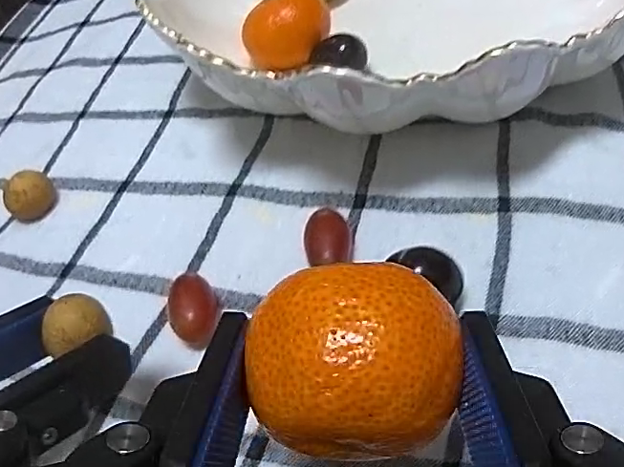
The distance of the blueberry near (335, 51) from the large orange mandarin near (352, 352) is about 0.195 metres.
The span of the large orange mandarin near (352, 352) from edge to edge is 0.040 metres.
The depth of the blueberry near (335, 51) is 0.272 metres.
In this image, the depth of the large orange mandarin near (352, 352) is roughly 0.097 metres.
